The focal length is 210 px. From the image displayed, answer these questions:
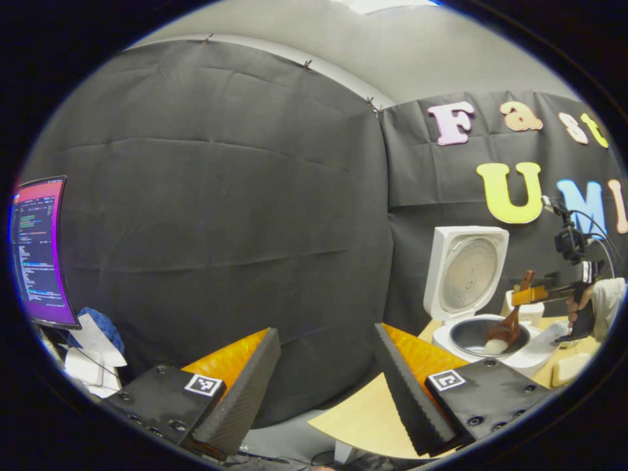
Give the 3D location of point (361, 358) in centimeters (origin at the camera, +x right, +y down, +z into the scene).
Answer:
(27.2, 82.1, 100.2)

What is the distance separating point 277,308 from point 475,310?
2.168 ft

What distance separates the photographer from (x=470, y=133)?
773 mm

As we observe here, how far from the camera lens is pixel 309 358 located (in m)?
0.796

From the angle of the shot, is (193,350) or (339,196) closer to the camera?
(193,350)

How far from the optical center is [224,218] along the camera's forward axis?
59.0 cm

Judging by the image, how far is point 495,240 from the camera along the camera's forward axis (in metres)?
0.386

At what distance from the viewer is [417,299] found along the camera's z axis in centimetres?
98.5

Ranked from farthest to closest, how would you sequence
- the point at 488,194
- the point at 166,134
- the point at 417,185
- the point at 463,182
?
1. the point at 417,185
2. the point at 463,182
3. the point at 488,194
4. the point at 166,134

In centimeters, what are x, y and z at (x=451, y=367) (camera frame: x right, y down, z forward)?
(7.2, 7.9, 7.0)

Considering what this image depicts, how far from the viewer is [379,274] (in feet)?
3.609

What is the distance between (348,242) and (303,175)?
404mm

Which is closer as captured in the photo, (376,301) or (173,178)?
(173,178)

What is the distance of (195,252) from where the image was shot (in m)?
0.531

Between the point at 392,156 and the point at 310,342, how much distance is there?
1.282m

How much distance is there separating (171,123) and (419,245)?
4.072 feet

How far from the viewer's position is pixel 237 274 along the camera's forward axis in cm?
62.0

